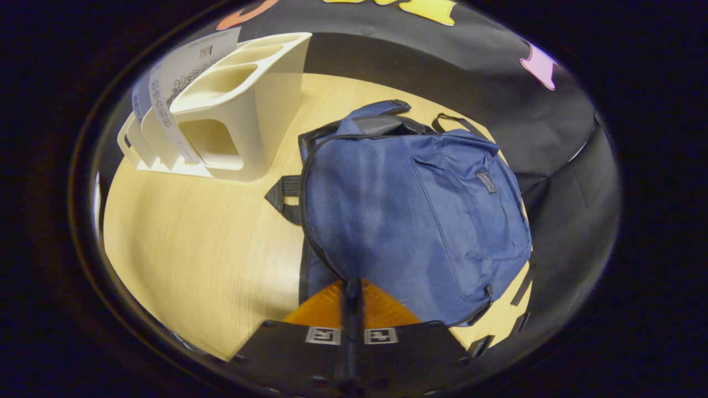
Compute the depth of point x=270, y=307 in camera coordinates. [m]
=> Maybe 0.168 m.
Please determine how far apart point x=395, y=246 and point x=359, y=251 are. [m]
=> Estimated: 0.040 m.
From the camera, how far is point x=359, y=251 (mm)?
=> About 185 mm from the camera.
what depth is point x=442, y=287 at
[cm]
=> About 17.3 cm.
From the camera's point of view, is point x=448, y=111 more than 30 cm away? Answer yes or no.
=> yes
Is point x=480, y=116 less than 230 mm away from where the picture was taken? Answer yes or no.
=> no
